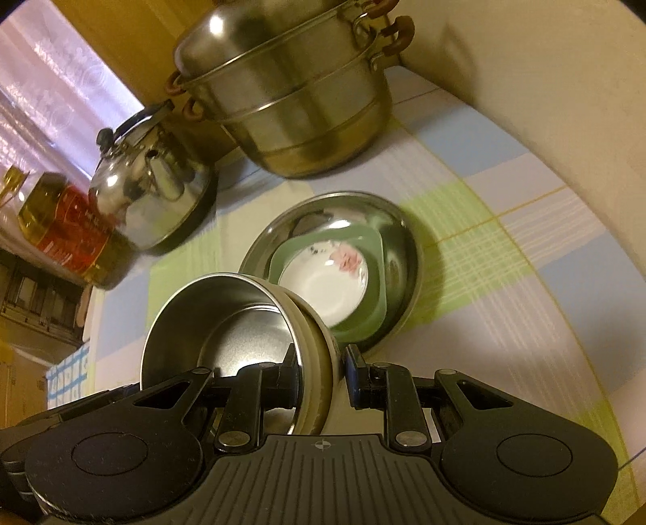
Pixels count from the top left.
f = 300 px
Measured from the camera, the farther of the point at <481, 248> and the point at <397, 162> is the point at <397, 162>.
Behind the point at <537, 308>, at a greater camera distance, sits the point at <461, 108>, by 159 mm.
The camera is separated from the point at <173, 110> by 447 mm.
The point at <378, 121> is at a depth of 382 mm.
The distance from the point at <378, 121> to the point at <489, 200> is 191 mm.
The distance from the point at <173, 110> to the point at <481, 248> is 546 mm.
